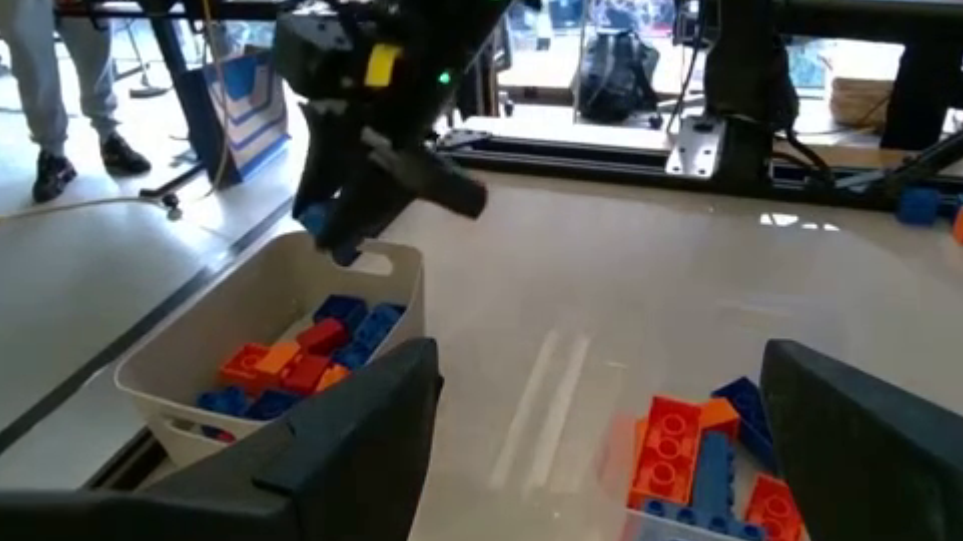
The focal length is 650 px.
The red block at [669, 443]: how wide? 30 millimeters
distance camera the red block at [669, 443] 373 millimeters
